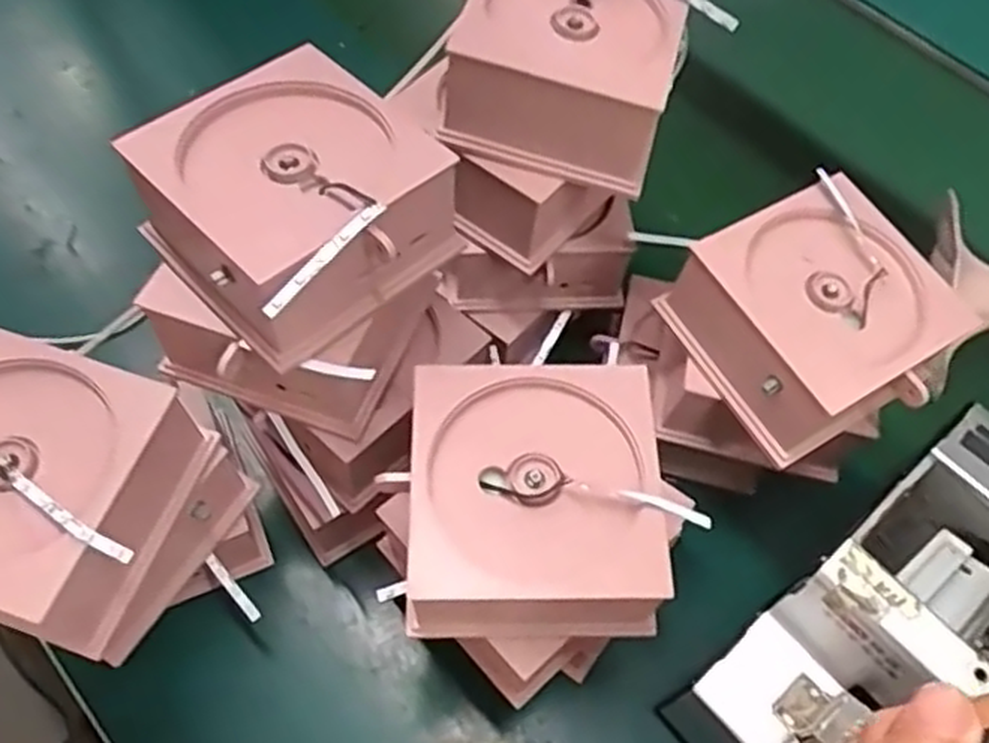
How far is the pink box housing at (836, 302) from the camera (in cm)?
42.3
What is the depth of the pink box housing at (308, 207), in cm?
36.0
